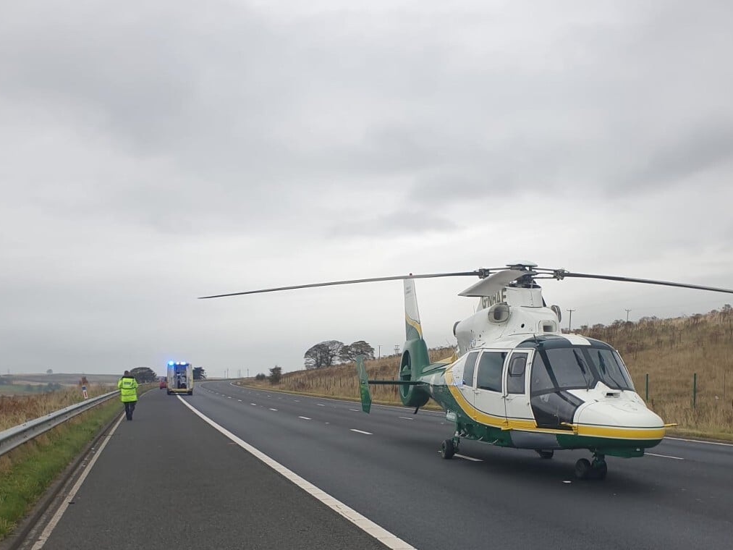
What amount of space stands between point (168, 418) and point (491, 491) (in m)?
20.0

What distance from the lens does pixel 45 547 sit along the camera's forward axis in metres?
7.10

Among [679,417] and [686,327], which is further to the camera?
[686,327]

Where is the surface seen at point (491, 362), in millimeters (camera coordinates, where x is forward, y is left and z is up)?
(12741, -2229, -1555)

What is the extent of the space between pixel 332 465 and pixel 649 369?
31.0 meters

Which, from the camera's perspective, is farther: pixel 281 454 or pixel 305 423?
pixel 305 423

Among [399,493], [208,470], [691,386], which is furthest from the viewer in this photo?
[691,386]

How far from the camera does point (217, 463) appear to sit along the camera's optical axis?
13496mm

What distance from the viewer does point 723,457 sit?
1459 centimetres

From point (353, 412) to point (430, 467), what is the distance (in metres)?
18.2

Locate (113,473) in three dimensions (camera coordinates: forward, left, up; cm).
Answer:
(1236, 440, -345)

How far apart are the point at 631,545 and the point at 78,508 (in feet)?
21.9

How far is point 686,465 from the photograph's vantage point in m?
13.0

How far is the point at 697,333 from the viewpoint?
45925 millimetres

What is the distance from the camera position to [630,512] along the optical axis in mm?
8499

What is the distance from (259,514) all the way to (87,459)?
7.51 meters

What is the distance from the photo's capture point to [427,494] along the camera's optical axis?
9.85 m

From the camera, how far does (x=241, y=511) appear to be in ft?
28.9

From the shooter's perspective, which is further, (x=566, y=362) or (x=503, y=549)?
(x=566, y=362)

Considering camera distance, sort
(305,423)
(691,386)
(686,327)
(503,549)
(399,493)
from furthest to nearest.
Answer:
(686,327)
(691,386)
(305,423)
(399,493)
(503,549)

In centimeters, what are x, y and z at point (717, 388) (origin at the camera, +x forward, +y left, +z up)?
(3325, -1626, -529)

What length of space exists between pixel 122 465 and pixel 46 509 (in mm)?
4302

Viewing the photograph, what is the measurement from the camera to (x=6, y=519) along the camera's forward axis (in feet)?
26.5
